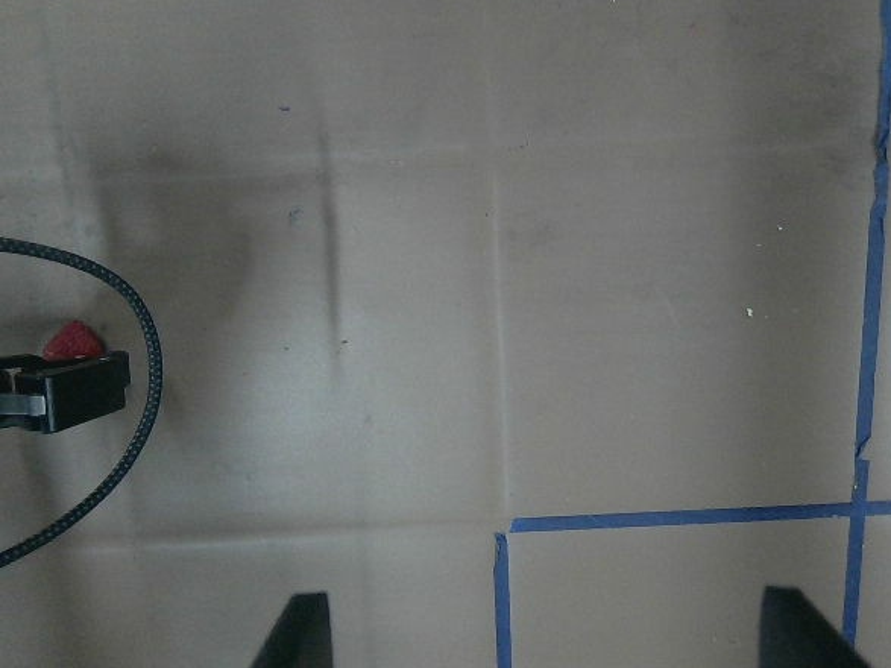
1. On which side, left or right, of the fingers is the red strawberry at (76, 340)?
Left.
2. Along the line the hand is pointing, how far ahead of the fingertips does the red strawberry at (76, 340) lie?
25.9cm.
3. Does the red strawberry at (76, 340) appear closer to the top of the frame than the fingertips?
Yes.
